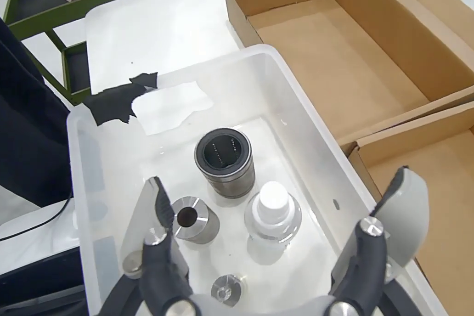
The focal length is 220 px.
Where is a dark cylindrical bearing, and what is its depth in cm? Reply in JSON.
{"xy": [223, 156], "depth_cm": 23.7}
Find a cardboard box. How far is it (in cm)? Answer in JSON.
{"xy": [376, 42], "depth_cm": 34.1}
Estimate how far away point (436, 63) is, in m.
0.267
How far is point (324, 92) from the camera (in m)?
0.303
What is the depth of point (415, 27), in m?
0.276
